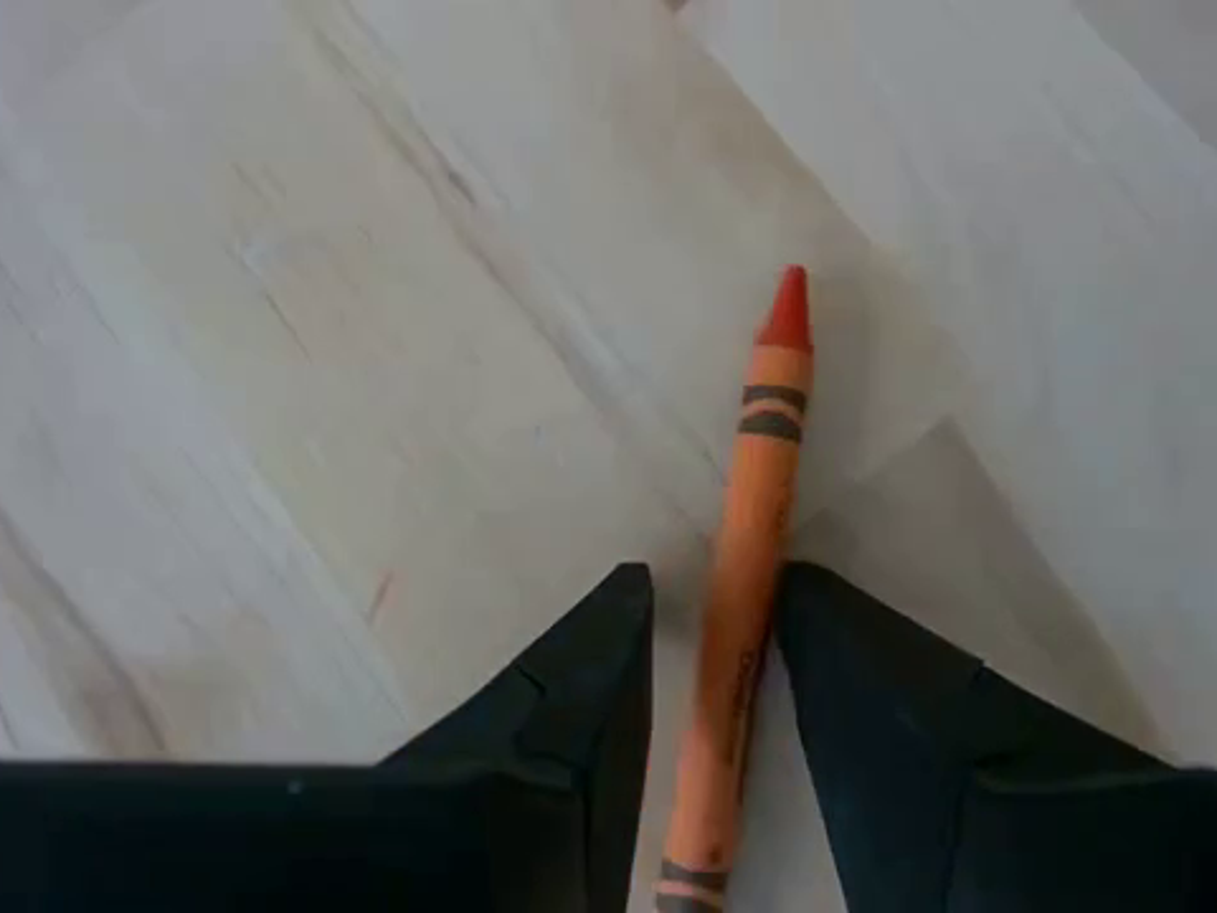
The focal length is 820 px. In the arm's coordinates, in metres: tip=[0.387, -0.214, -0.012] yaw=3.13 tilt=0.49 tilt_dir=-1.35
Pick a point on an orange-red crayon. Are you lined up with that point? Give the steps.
Orange-red crayon: pixel (746, 483)
Where the gripper would land: (732, 606)
Gap right in the image ~ 0.002 m
Gap up in the image ~ 0.015 m
Image right, in the arm's axes = (cos(yaw), sin(yaw)) = (cos(3.13), sin(3.13)) = (-1.000, 0.012)
Image up, in the arm's axes = (-sin(yaw), cos(yaw)) = (-0.012, -1.000)
Move = gap right * image right + gap up * image up = 0.002 * (-1.000, 0.012) + 0.015 * (-0.012, -1.000) = (-0.002, -0.015) m
Target = tip + move = (0.387, -0.214) + (-0.002, -0.015) = (0.385, -0.229) m
Length of the move = sqrt((-0.002)**2 + (-0.015)**2) = 0.015 m
Lined up (within 0.02 m)? 0.015 < 0.02, so yes
